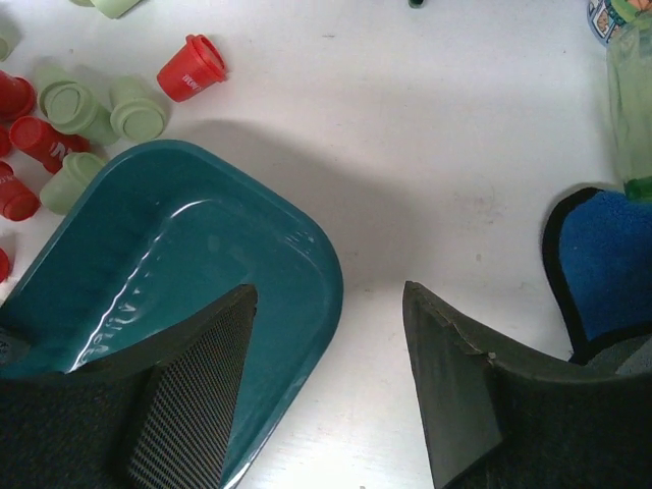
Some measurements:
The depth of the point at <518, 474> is 6.5 centimetres.
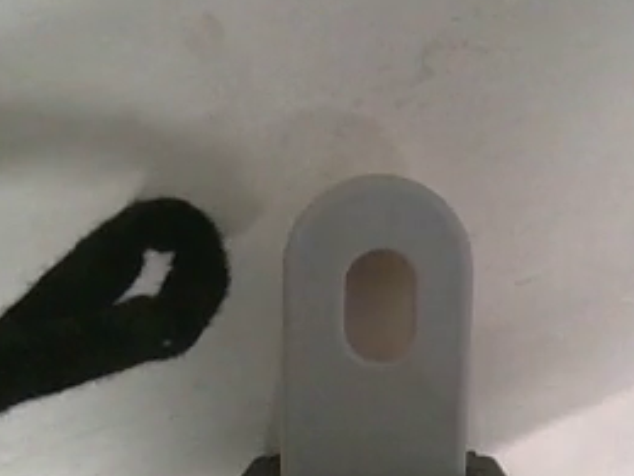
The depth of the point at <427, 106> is 13.6 centimetres.
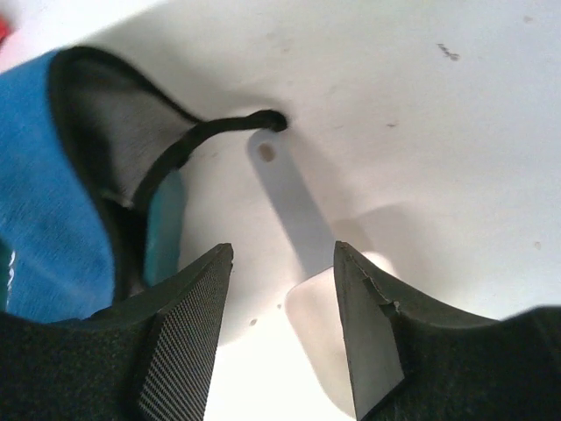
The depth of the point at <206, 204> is 24.9 centimetres.
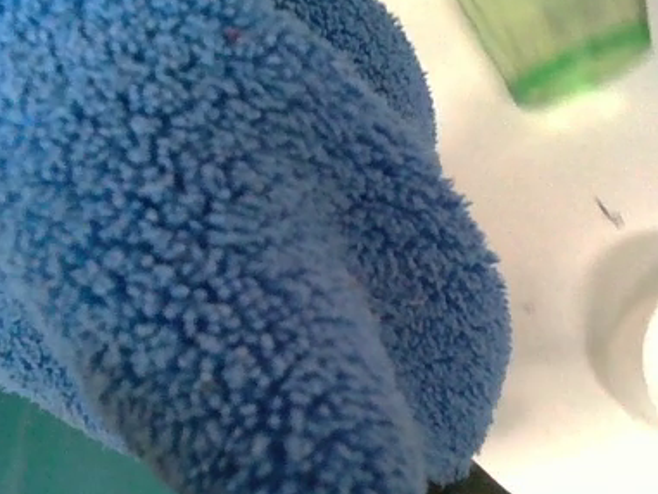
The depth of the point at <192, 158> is 6.8 centimetres.
